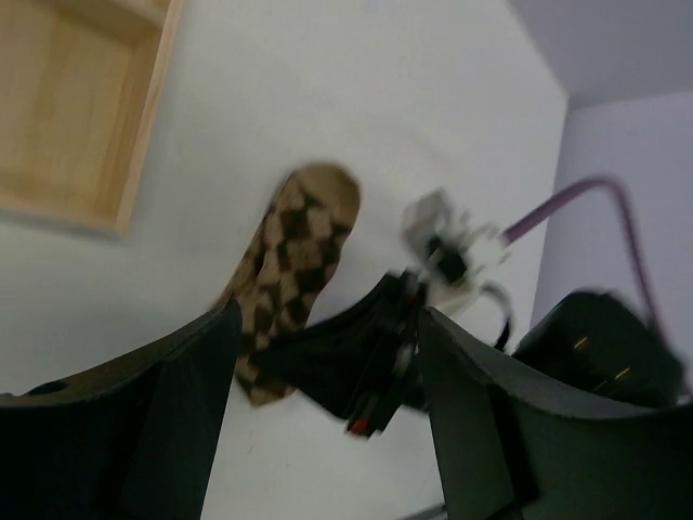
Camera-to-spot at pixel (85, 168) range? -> 24.9 cm
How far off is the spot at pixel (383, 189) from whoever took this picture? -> 44.3 cm
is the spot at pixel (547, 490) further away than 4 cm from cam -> yes
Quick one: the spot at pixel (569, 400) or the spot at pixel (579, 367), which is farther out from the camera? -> the spot at pixel (579, 367)
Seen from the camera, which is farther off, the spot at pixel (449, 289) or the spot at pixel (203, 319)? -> the spot at pixel (449, 289)
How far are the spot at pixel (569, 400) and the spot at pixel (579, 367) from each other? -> 15.1 cm
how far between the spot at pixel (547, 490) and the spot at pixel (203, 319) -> 9.7 cm
